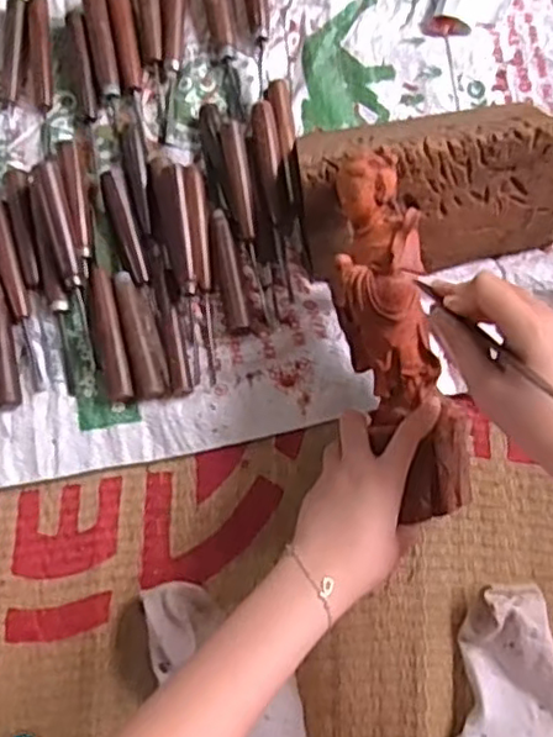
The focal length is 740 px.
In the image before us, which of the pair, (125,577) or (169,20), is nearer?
(125,577)

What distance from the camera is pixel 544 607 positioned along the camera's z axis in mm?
543

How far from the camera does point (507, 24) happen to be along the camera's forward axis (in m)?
0.632

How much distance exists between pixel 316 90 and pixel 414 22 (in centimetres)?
11.1

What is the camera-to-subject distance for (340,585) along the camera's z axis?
17.44 inches

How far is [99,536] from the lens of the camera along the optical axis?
0.597 meters

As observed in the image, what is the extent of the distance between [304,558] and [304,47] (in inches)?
17.90

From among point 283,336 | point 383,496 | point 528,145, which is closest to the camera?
point 383,496

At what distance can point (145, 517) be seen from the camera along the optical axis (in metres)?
0.598

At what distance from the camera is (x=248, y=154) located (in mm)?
614

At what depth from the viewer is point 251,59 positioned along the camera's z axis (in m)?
0.656

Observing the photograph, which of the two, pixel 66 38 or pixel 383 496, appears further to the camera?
pixel 66 38

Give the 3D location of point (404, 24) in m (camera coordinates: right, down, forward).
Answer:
(0.116, -0.314, 0.650)

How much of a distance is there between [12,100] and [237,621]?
0.506 metres

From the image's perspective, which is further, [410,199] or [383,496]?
[410,199]

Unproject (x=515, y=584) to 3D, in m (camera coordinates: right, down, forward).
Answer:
(0.183, 0.165, 0.562)

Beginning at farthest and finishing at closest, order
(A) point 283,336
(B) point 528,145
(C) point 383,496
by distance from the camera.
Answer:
(A) point 283,336
(B) point 528,145
(C) point 383,496

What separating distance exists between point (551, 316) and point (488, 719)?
1.007ft

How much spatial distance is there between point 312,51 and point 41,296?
0.323 metres

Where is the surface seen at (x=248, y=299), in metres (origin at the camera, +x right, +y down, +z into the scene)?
(-0.023, -0.058, 0.612)

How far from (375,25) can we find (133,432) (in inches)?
16.56

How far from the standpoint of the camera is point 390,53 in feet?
2.096

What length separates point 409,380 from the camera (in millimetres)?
523
